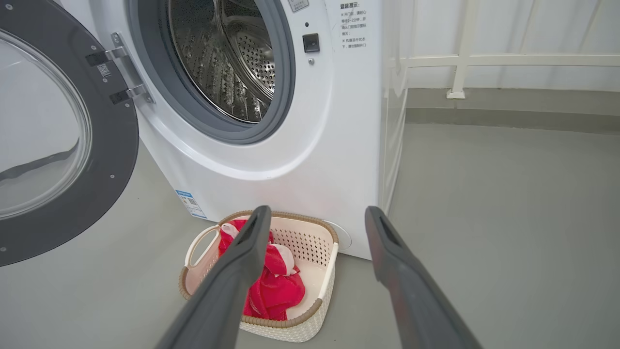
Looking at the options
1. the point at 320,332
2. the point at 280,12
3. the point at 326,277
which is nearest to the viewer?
the point at 280,12

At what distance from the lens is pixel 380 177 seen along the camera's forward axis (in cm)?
39.9

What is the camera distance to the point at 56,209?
408 mm

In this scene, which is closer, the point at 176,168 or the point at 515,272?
the point at 515,272

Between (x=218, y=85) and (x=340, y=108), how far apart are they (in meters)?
0.443

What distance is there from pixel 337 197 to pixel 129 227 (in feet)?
2.535

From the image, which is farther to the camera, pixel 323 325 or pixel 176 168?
pixel 176 168

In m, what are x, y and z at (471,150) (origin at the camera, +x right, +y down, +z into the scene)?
(0.572, -0.079, 0.830)

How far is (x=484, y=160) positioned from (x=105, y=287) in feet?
3.906

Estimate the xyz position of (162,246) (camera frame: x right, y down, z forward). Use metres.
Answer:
(-0.442, 0.223, 0.704)

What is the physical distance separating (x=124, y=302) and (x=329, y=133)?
2.138 feet

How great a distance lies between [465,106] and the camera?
0.948m

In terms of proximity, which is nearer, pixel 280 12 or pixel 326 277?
pixel 280 12

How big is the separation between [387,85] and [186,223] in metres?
0.734

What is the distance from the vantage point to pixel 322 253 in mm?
524

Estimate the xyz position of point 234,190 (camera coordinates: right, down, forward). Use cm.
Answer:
(-18.0, 4.4, 56.9)

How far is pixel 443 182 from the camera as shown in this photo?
0.730 m

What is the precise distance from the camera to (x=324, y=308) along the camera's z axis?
15.76 inches

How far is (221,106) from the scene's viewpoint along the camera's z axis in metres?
0.579

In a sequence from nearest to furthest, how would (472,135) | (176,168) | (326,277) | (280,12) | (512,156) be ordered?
(280,12) < (326,277) < (176,168) < (512,156) < (472,135)

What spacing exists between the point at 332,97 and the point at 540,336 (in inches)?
20.91

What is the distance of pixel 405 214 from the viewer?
2.132ft

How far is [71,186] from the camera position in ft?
1.374
